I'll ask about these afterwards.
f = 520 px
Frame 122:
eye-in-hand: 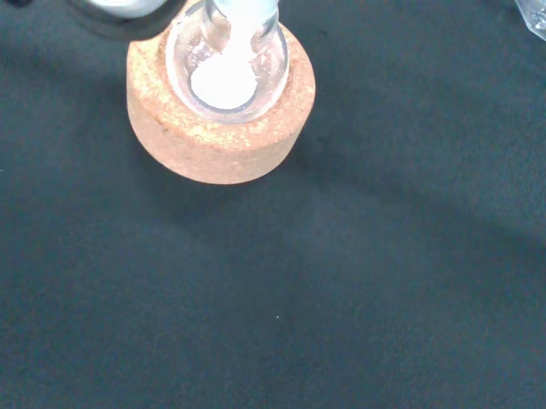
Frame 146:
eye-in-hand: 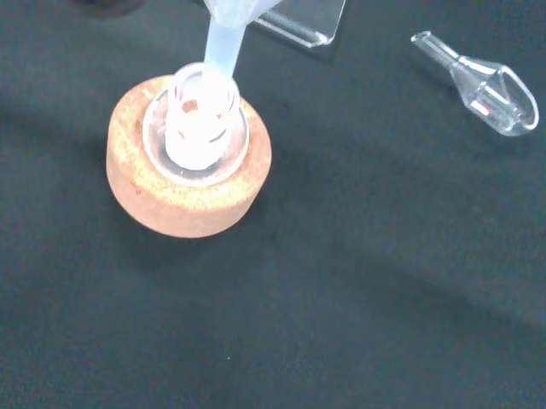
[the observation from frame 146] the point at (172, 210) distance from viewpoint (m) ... 0.236
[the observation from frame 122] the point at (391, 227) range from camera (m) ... 0.239
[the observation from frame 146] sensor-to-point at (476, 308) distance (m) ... 0.297
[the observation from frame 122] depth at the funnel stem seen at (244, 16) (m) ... 0.179
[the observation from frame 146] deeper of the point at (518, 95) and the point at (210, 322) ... point at (518, 95)
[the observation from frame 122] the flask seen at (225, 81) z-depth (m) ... 0.209
